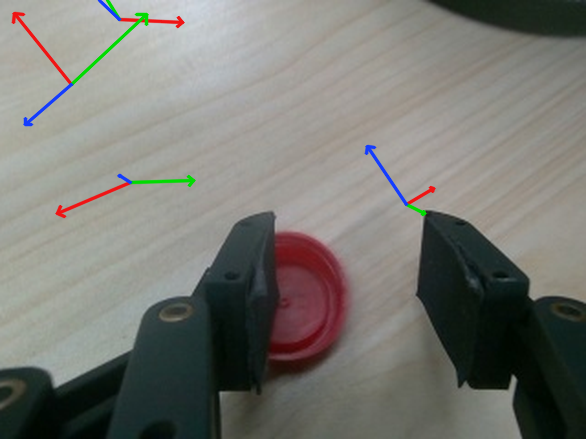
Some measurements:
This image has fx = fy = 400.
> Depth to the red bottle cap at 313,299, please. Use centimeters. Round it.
Its depth is about 9 cm.
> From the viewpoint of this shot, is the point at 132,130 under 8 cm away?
nope
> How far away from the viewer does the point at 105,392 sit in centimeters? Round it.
The camera is 7 cm from the point at 105,392.
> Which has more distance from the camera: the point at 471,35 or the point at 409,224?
It would be the point at 471,35.
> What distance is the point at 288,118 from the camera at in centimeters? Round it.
Its depth is about 14 cm.
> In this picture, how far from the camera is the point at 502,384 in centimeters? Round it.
7 cm or so.
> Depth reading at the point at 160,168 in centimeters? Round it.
The point at 160,168 sits about 13 cm away.
